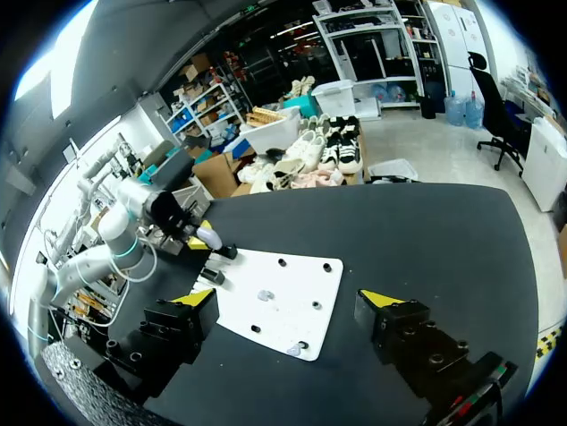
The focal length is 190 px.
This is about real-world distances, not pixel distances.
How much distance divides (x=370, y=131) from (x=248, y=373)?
8.438 feet

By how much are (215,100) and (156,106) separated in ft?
7.171

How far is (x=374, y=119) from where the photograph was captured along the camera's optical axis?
2284mm

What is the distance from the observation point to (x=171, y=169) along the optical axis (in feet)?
4.227

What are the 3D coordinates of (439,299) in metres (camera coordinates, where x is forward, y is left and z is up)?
(0.168, -0.210, -0.113)

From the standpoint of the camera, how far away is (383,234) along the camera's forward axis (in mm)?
281

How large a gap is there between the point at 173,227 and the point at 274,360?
0.325m

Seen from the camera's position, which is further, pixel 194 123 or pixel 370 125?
pixel 194 123

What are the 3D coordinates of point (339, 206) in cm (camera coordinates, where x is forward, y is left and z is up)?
(36.8, -11.2, 1.4)

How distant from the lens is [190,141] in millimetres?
3779

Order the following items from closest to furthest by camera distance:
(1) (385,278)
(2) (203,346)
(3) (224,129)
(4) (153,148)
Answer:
(1) (385,278)
(2) (203,346)
(3) (224,129)
(4) (153,148)

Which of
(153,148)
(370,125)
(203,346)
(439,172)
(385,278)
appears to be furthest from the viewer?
(153,148)

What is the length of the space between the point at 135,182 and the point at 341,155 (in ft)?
2.670

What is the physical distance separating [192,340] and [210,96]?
4.161 metres

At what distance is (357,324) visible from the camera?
203 millimetres

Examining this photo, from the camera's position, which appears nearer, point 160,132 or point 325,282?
point 325,282

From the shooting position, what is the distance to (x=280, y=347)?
0.703 ft

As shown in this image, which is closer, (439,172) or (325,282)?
(325,282)

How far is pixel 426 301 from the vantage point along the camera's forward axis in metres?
0.178

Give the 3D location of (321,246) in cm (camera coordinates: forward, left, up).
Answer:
(32.0, -6.6, -5.8)

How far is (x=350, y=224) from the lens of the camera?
0.326m

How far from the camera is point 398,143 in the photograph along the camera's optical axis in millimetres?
1686

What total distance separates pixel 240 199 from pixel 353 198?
33.0 cm
